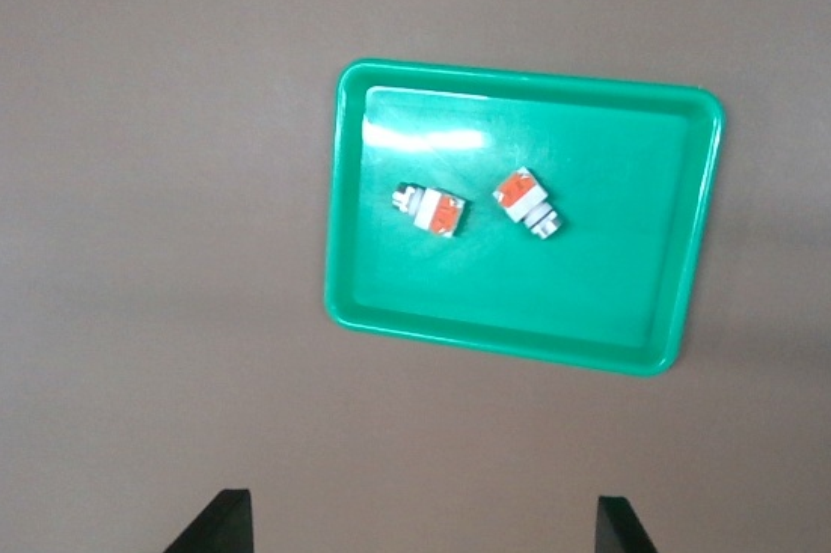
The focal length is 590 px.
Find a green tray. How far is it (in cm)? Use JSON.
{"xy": [623, 152], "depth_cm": 52.1}
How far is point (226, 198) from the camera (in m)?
0.596
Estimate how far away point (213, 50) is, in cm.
56.4
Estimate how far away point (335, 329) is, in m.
0.608
